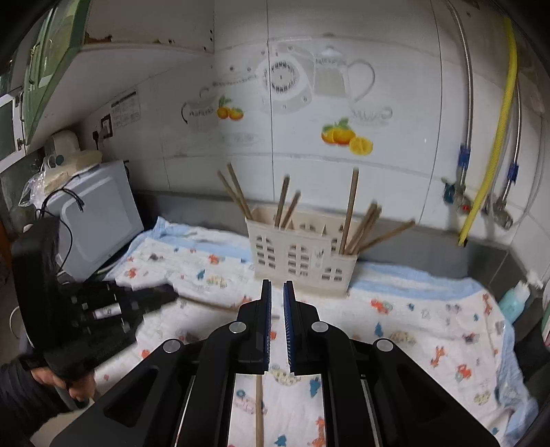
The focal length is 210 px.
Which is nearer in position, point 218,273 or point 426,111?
point 426,111

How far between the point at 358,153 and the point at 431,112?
0.581 feet

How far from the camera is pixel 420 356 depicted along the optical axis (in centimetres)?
25.1

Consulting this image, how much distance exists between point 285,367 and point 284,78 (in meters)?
0.50

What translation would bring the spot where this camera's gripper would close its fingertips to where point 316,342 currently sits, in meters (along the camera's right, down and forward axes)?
(0.016, 0.006, -0.055)

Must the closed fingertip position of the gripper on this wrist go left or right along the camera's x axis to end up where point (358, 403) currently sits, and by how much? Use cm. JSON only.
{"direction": "right", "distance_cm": 2.2}

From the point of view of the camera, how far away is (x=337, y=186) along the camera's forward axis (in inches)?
16.28

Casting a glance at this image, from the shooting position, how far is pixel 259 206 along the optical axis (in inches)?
15.52

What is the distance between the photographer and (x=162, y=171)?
1.795 ft

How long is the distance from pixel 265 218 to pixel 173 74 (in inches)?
17.10

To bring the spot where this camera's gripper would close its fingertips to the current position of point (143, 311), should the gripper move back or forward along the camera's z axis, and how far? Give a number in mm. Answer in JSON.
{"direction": "forward", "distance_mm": 25}

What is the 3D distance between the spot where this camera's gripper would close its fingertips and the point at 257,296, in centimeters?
28.5

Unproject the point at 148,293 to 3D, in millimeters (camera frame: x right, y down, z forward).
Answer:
(-121, 57, 173)

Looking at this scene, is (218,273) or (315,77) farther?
(218,273)

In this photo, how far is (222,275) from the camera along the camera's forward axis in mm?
446

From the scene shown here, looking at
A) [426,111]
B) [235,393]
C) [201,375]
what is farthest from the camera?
[426,111]

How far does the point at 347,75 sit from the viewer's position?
284 mm

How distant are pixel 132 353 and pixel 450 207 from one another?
2.277 ft

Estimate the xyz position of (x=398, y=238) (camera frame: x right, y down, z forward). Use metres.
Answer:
(0.264, 0.009, 0.398)

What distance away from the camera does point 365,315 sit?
34.4 cm

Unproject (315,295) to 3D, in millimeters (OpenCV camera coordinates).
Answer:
(79, 118, 391)

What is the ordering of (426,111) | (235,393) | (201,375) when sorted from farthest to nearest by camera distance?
(426,111) → (235,393) → (201,375)

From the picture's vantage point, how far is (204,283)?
428 millimetres

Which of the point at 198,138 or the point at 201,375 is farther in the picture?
the point at 198,138

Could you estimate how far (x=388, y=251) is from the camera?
422mm

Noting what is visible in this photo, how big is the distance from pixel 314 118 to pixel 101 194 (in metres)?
0.56

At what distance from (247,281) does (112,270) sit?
39.4 centimetres
